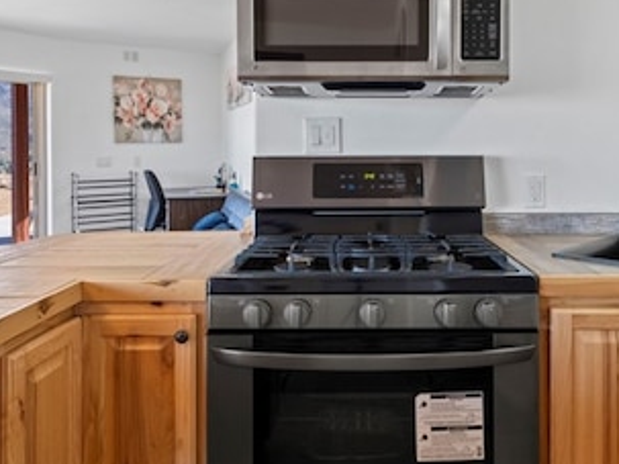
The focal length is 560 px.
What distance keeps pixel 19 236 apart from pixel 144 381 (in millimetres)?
5248

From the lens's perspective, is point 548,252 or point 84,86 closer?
point 548,252

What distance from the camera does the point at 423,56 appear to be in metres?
1.45

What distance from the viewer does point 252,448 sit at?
133cm

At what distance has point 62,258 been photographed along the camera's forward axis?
165 cm

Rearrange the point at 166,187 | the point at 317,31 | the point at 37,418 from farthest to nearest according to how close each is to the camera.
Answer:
1. the point at 166,187
2. the point at 317,31
3. the point at 37,418

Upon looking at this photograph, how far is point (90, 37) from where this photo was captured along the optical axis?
5815mm

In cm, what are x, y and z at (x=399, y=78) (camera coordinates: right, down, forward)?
(25, -43, 148)

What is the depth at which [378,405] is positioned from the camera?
1302mm

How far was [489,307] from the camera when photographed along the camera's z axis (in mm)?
1223

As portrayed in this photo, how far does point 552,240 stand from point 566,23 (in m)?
0.73

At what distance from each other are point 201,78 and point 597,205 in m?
5.63

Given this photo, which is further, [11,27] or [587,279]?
[11,27]

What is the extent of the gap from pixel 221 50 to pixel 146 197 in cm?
190

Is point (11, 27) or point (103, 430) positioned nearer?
point (103, 430)

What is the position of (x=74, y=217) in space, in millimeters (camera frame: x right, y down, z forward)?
(-2445, -205, 6259)

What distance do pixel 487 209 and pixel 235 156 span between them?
14.9 ft

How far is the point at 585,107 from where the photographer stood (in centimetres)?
177

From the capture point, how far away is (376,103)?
1.82 metres

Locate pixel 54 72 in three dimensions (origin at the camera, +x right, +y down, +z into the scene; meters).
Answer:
(-2.56, -1.66, 5.83)

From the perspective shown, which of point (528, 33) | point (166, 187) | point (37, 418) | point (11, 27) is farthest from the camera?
point (166, 187)

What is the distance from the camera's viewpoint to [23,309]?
1.14 metres

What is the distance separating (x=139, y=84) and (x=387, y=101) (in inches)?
204
